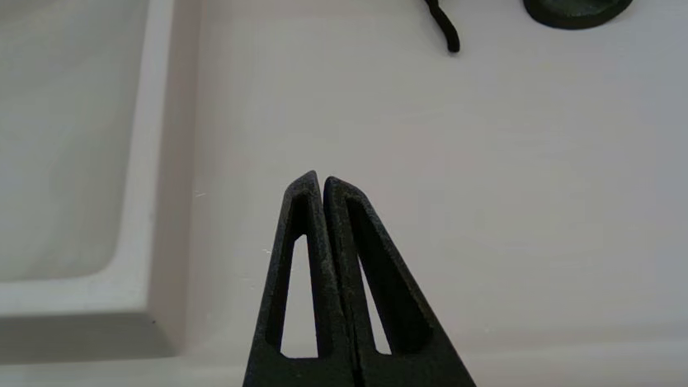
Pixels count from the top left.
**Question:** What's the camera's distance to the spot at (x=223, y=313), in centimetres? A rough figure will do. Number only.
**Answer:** 24

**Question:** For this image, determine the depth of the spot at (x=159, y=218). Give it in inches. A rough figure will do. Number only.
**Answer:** 8

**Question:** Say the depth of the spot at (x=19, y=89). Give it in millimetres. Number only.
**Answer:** 348

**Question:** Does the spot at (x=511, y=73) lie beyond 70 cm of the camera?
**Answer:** no

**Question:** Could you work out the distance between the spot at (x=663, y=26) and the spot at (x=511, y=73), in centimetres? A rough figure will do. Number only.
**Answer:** 11

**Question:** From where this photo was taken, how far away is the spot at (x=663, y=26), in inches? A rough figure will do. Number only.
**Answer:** 14

